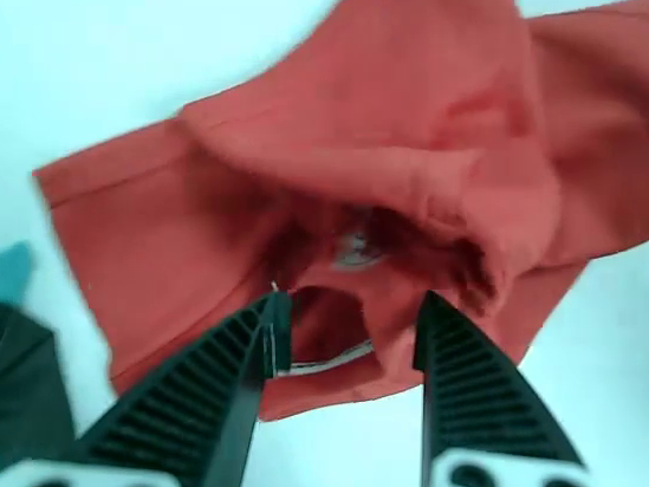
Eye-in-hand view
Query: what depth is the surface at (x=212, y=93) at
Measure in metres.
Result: That's 0.213 m.
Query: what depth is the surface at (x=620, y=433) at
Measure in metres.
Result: That's 0.243 m.
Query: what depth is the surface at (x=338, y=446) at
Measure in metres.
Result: That's 0.255 m.
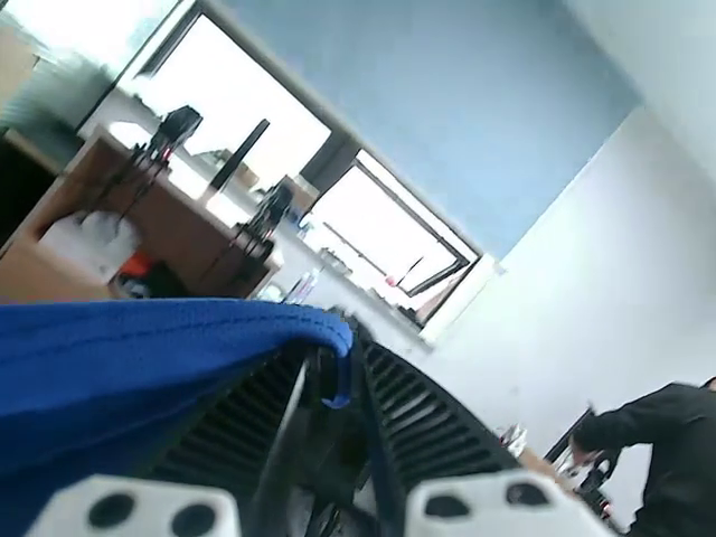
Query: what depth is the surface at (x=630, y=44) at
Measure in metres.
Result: That's 2.325 m.
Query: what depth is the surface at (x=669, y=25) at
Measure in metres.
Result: That's 2.115 m.
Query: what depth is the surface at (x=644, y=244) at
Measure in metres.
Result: That's 2.640 m.
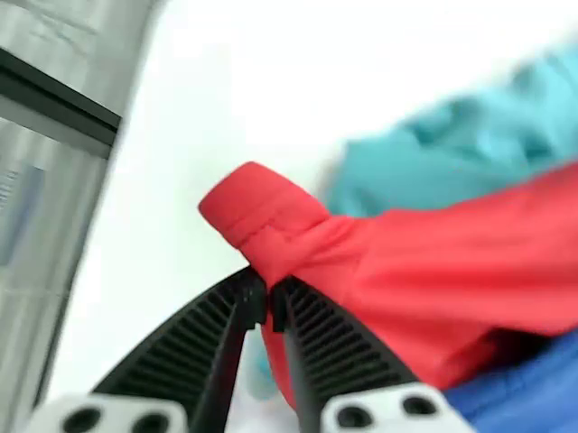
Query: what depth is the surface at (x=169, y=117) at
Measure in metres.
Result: That's 0.405 m.
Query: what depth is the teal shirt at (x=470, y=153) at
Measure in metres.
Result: That's 0.250 m.
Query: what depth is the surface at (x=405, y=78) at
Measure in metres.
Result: That's 0.321 m.
